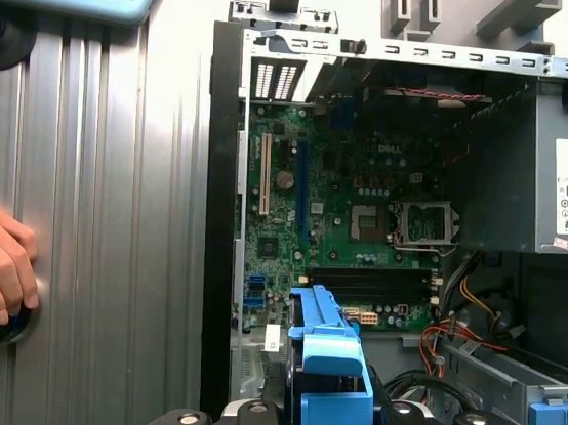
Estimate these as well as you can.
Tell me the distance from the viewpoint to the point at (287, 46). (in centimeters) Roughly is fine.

29

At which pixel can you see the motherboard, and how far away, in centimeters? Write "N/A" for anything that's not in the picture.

(366, 208), 44 cm

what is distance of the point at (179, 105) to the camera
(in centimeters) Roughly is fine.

45

